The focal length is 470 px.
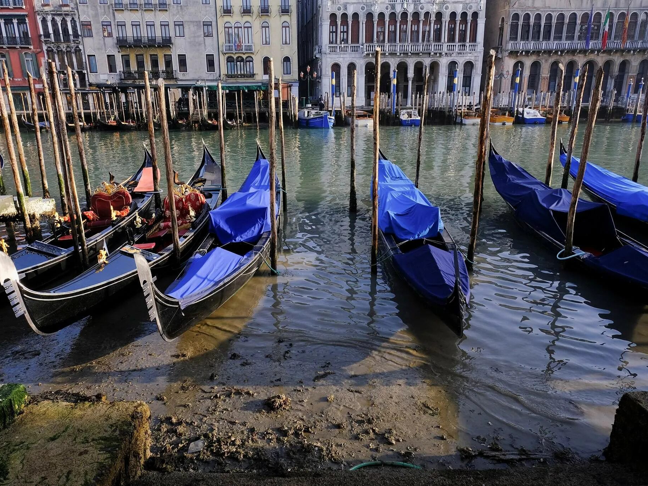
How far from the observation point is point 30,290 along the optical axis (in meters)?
3.99

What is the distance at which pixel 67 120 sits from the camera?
2451cm

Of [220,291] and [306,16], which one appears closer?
[220,291]

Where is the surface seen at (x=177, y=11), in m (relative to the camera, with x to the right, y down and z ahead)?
(-8.41, -13.32, 27.15)

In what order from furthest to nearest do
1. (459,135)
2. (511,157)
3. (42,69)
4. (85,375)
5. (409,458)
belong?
(459,135) → (511,157) → (42,69) → (85,375) → (409,458)

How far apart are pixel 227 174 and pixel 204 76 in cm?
1742

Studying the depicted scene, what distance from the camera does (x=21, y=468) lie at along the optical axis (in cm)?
201

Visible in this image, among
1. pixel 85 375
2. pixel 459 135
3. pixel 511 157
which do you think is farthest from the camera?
pixel 459 135

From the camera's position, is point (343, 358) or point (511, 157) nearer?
point (343, 358)

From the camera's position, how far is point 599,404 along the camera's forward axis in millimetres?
3767

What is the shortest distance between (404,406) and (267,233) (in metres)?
3.49

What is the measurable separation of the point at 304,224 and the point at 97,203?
3.43m

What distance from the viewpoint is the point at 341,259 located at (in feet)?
22.5

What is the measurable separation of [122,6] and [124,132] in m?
7.92

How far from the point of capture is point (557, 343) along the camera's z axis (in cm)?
466

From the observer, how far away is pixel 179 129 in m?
24.8

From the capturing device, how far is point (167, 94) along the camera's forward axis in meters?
25.9

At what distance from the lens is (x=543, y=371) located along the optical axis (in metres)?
4.20

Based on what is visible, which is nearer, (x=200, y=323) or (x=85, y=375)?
(x=85, y=375)

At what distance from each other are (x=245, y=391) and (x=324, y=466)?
41.5 inches

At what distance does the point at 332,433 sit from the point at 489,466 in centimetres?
108

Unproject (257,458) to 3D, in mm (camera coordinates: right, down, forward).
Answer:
(-447, 1439, 3162)

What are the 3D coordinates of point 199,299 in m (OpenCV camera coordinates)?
(-1.22, 0.56, 4.61)
